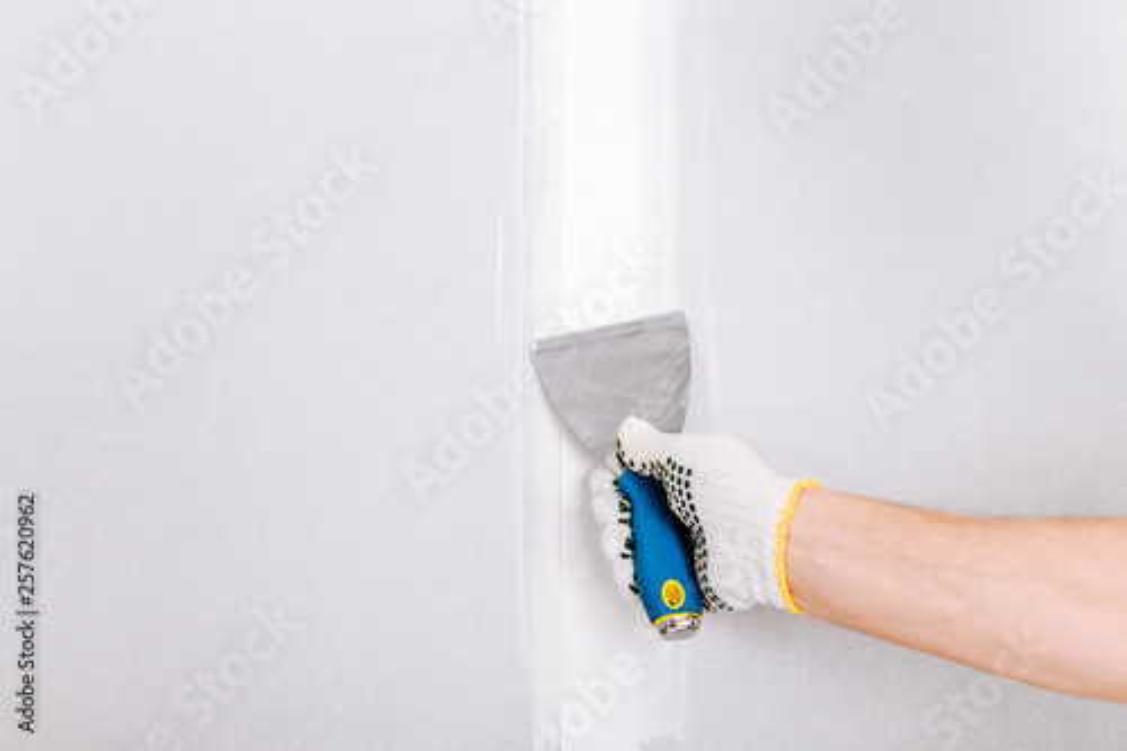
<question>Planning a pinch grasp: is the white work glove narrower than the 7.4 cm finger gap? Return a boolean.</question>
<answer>False</answer>
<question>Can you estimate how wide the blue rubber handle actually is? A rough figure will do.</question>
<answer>4 cm.</answer>
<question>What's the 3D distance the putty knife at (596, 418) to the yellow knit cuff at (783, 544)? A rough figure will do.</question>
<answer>18 cm.</answer>
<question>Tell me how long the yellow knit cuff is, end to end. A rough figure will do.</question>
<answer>7 cm.</answer>
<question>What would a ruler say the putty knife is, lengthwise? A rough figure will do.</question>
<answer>22 cm.</answer>
